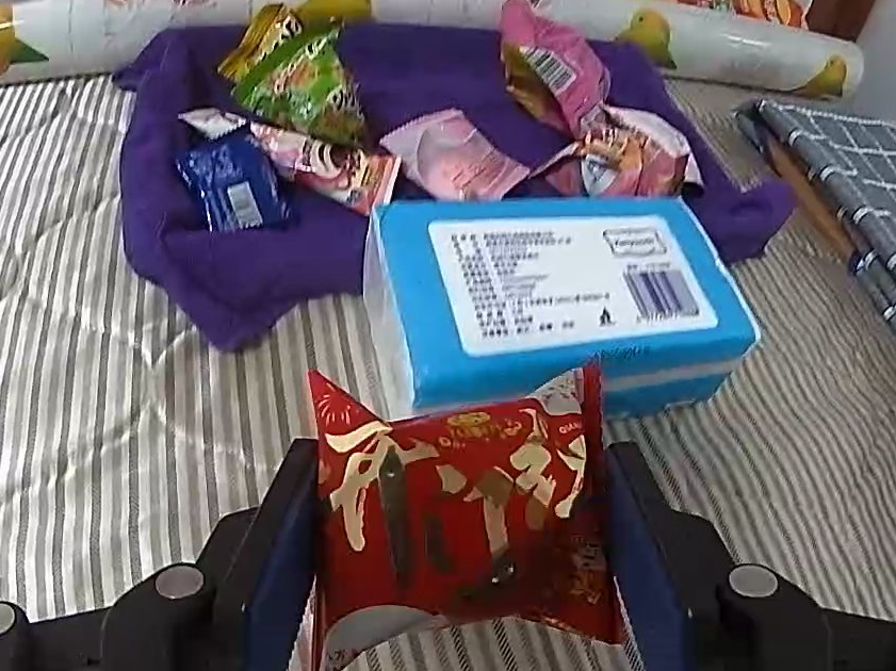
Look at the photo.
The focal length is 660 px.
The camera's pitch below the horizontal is 51°.
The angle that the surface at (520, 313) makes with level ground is 4°.
